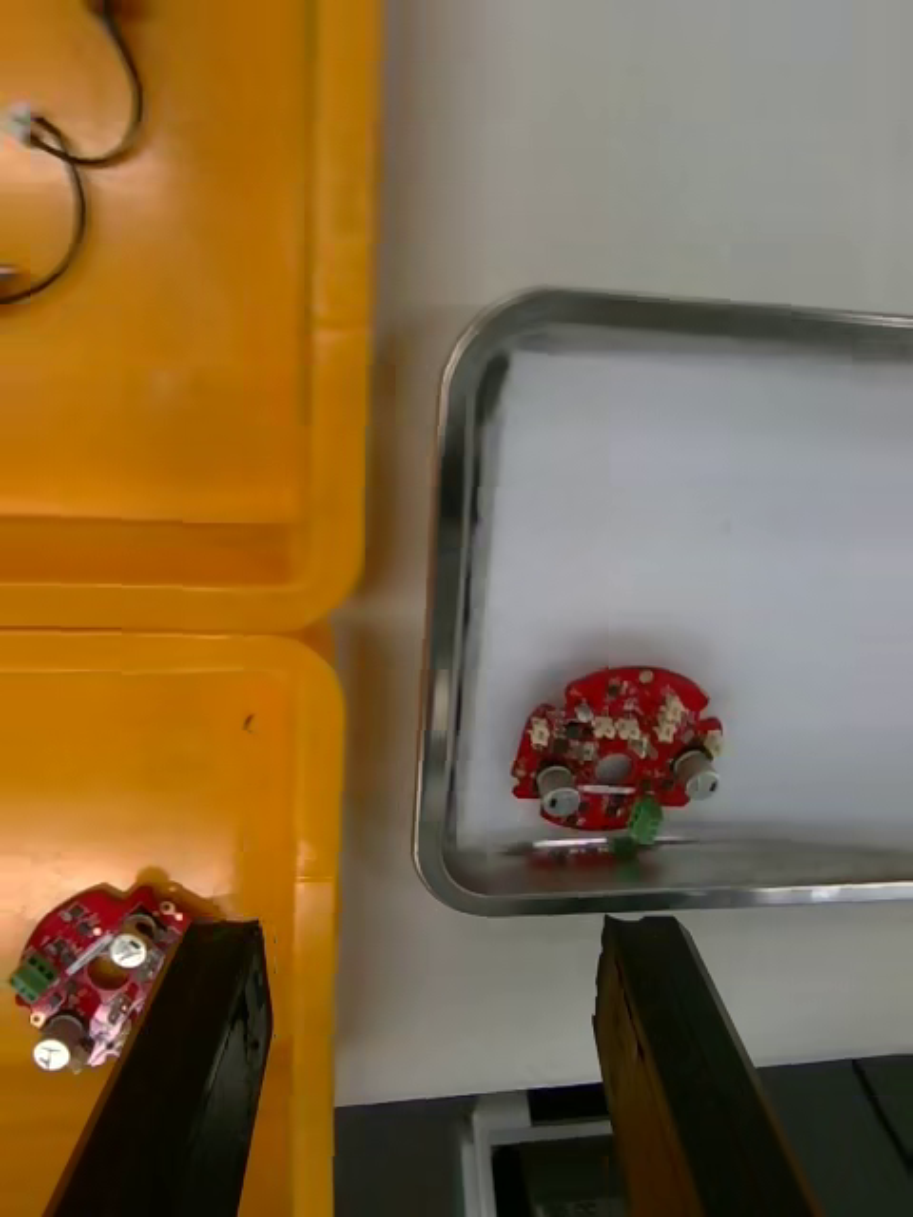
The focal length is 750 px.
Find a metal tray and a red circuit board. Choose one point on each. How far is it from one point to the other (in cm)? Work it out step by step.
Metal tray: pixel (702, 864), depth ≈ 35.2 cm
Red circuit board: pixel (651, 719), depth ≈ 32.3 cm
Gap across the image ≈ 8.1 cm
Depth gap = 35.2 − 32.3 = 2.9 cm
Straight-line distance = √(gap across the image² + depth gap²) = √(8.1² + 2.9²) = 8.6 cm
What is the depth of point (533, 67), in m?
0.259
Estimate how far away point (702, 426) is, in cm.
30.1
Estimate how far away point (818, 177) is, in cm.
28.2
